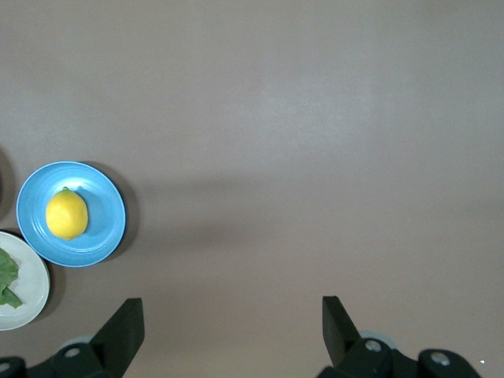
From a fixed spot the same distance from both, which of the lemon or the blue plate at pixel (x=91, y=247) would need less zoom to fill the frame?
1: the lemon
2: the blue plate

2: the blue plate

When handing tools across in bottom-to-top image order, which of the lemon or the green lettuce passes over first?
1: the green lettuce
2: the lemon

1: the green lettuce

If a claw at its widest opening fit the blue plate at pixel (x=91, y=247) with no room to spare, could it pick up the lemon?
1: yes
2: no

1: yes

